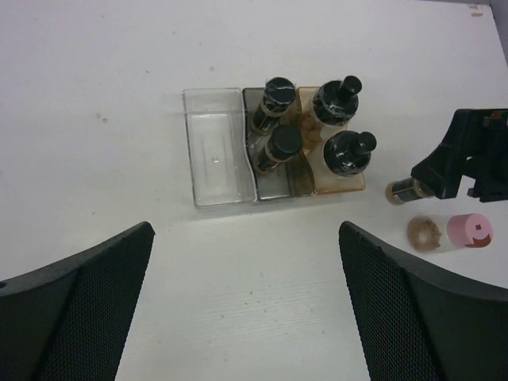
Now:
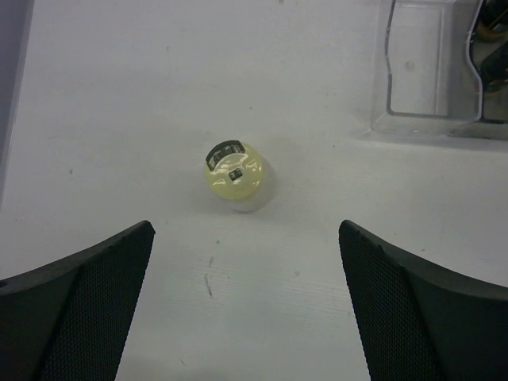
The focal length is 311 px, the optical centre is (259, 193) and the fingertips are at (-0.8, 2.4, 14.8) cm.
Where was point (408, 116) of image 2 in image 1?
[213, 205]
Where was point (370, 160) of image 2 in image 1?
[199, 235]
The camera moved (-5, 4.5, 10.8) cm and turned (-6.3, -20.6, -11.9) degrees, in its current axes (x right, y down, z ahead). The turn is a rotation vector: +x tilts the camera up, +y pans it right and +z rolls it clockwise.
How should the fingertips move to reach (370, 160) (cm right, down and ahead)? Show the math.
Same point in image 1: (199, 235)
Lens distortion: small
Corrected for the turn = (199, 235) rotated by (6.3, 20.6, 11.9) degrees = (308, 199)
Parallax in x = 308 - 370 = -62 px
Pixels from centre = 308 - 259 = 49 px
Depth = (focal length × move right - pixels from centre × move ahead) / parallax = (311 × (-5) - 49 × 10.8) / (-62) = (-1555 - 529.2) / (-62) = -2084.2 / (-62) = 33.6 cm
Right of the camera = (x - centre x) × depth / focal length = (370 - 259) × 33.6 / 311 = 12.0 cm
Down from the camera = (y - centre y) × depth / focal length = (160 - 193) × 33.6 / 311 = -3.6 cm
Offset = (right, down, depth) - fingertips = (12.0, -3.6, 33.6) - (-0.8, 2.4, 14.8) = (12.8, -6.0, 18.8) cm
Would closing now pinch that exact spot? no
